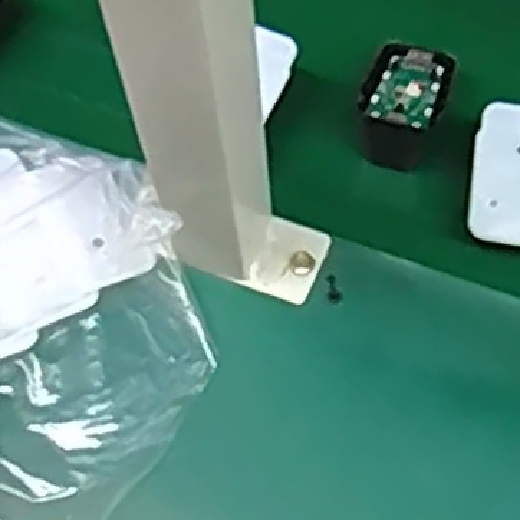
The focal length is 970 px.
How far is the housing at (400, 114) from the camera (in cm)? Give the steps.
Edge pixels: (418, 46), (383, 167)
Actual span ≈ 6.6 cm
Span in pixels = √((418 - 383)² + (167 - 46)²) = 126 px
Distance from the camera = focal length · actual span / span in pixels = 970 · 6.6 / 126 = 50.8 cm
